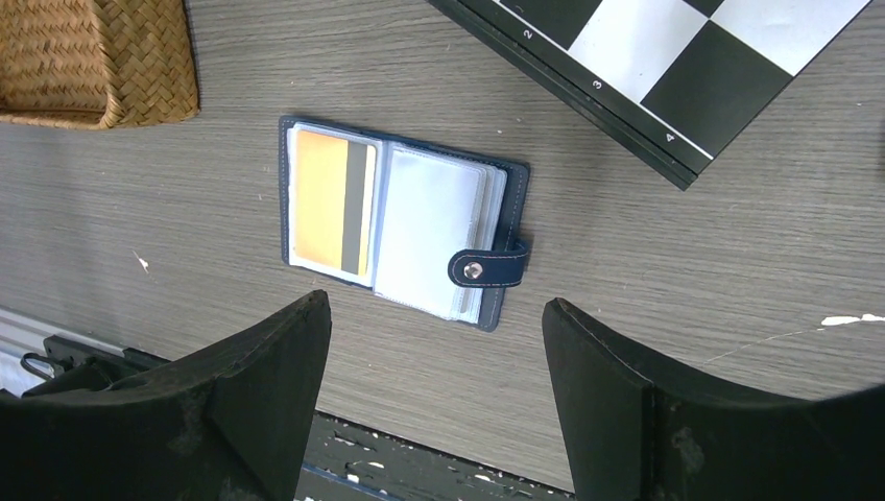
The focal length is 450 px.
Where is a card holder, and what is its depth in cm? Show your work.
Pixel: (401, 208)
Edges: (379, 294), (414, 141)
Apparent span = √((414 - 379)² + (294 - 141)²) = 157 px
Physical span ≈ 9.9 cm
Distance = focal length · physical span / apparent span = 450 · 9.9 / 157 = 28.4 cm
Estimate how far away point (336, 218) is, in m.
0.29
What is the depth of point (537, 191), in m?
0.24
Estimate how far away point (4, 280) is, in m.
0.52
